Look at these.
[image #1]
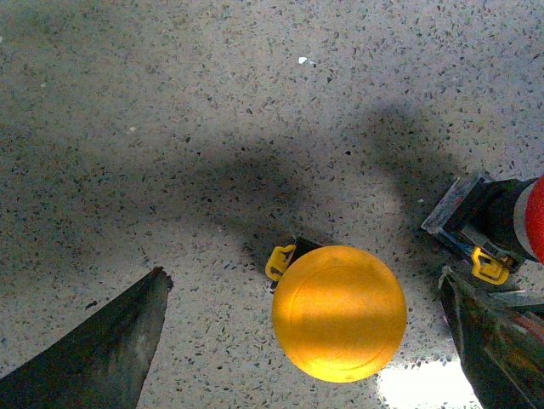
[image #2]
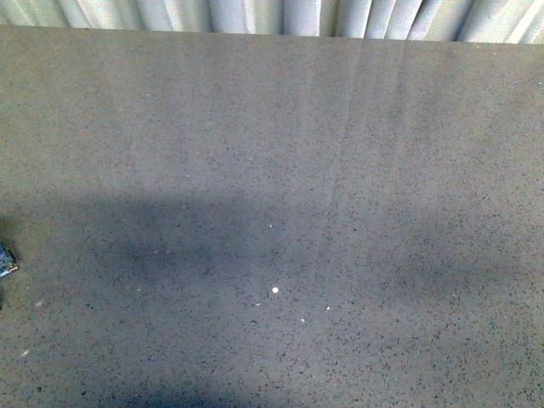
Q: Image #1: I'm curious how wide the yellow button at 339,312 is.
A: 3.8 cm
